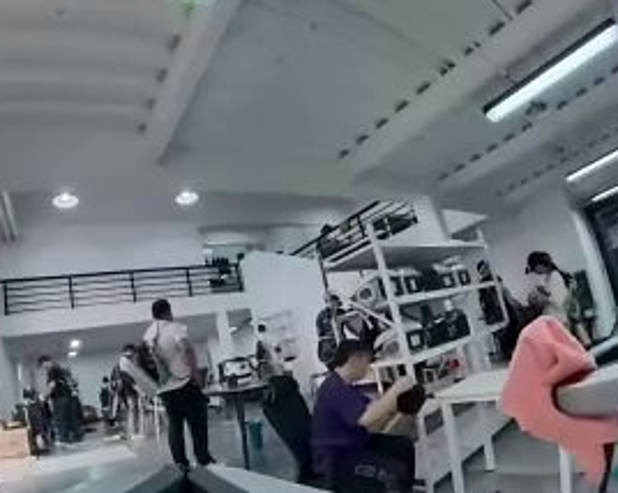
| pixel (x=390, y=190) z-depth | 158 inches |
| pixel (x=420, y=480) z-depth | 86 inches |
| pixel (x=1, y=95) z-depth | 53 inches |
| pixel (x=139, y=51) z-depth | 62 inches |
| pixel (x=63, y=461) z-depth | 117 inches |
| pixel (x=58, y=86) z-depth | 59 inches |
